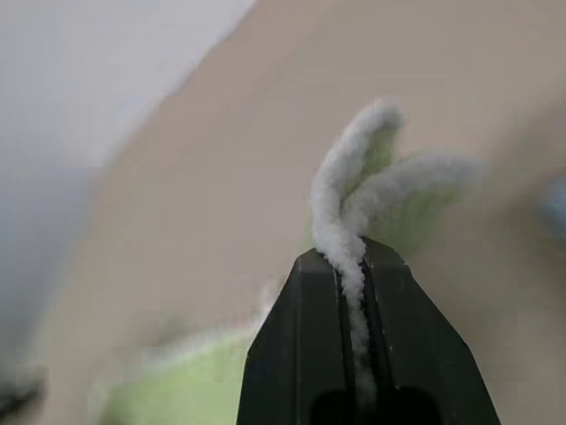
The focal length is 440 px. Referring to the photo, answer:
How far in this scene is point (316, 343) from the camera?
62 millimetres

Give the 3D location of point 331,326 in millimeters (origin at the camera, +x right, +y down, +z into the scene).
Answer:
(7, 17, 64)

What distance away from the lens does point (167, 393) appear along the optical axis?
0.352m

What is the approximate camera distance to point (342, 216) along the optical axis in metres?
0.089

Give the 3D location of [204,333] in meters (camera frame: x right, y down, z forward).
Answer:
(-0.062, 0.096, 0.352)

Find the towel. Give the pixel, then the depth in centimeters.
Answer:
(361, 164), 9.6 centimeters

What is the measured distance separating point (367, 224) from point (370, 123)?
0.94 inches

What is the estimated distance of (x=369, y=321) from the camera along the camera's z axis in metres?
0.067

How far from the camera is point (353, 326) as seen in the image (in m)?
0.068

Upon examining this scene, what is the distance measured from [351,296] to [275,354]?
16mm

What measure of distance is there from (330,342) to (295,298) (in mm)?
10

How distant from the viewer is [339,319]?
2.59 inches

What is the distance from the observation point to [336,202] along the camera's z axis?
0.290 feet

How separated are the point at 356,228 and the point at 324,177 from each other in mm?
12

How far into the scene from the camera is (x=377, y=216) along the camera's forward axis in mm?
96
